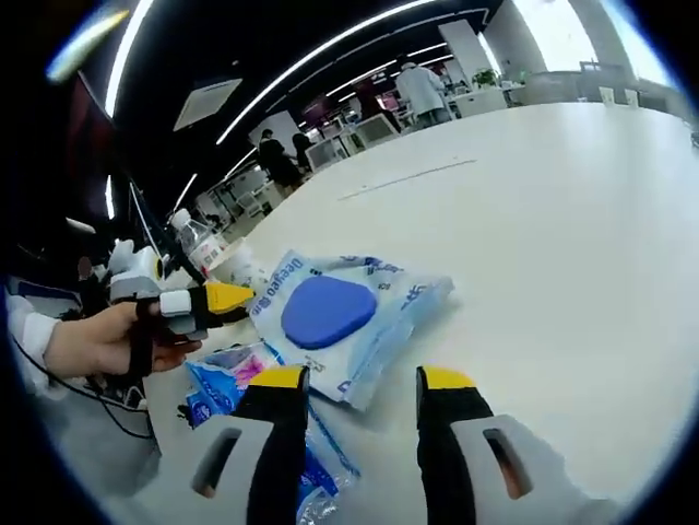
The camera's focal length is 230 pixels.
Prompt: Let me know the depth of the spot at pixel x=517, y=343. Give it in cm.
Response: 10.3 centimeters.

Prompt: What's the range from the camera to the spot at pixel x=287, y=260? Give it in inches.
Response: 11.4 inches.

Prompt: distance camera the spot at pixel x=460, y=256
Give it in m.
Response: 0.181 meters.

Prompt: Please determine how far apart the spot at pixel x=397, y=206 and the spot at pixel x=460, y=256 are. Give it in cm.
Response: 16.2 centimeters.

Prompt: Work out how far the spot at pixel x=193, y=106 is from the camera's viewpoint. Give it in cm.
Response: 191.1 centimeters.

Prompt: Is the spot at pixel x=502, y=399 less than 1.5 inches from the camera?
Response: Nope.

